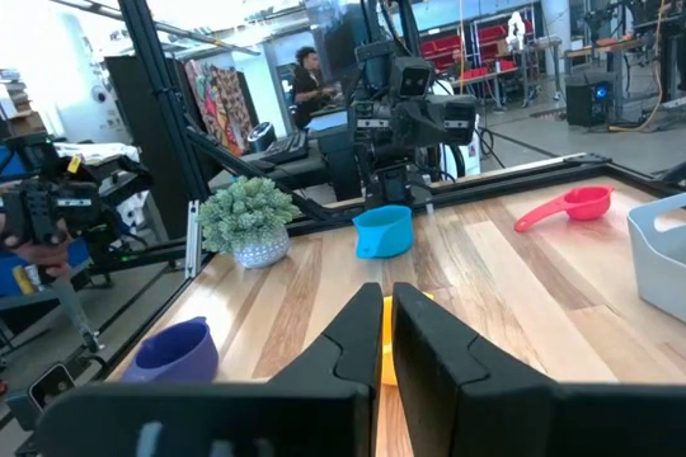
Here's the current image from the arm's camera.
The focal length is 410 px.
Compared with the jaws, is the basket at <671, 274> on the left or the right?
In this image, the basket at <671, 274> sits on the gripper's right.
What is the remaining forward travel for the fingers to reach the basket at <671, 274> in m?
Moving straight along its axis, the tool tip reaches the level of the basket at <671, 274> after 0.207 m.
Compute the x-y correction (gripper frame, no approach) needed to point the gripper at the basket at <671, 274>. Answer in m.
In the gripper's frame, pointing the fingers straight at the basket at <671, 274> calls for a shift of 0.257 m to the right and 0.096 m down.
